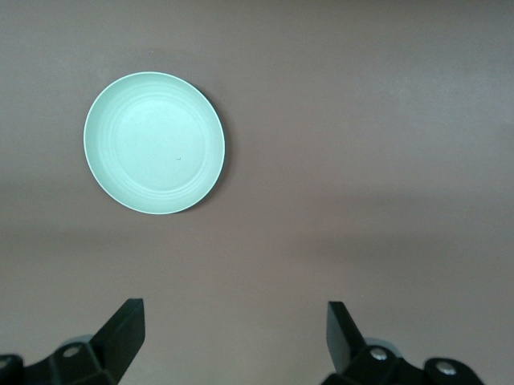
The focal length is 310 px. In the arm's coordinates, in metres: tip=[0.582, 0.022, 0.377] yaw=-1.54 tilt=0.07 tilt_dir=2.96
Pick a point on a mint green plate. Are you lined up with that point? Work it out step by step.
Mint green plate: pixel (154, 142)
Where the gripper would land: (253, 188)
Error right in the image ≈ -0.163 m
Error up in the image ≈ 0.080 m
Image right, in the arm's axes = (cos(yaw), sin(yaw)) = (cos(-1.54), sin(-1.54)) = (0.031, -1.000)
Image up, in the arm's axes = (-sin(yaw), cos(yaw)) = (1.000, 0.031)
Move = error right * image right + error up * image up = -0.163 * (0.031, -1.000) + 0.080 * (1.000, 0.031) = (0.075, 0.165) m
Target = tip + move = (0.582, 0.022) + (0.075, 0.165) = (0.657, 0.187) m
Length of the move = sqrt(0.075^2 + 0.165^2) = 0.181 m
Lined up (within 0.02 m)? 0.181 >= 0.02, so no
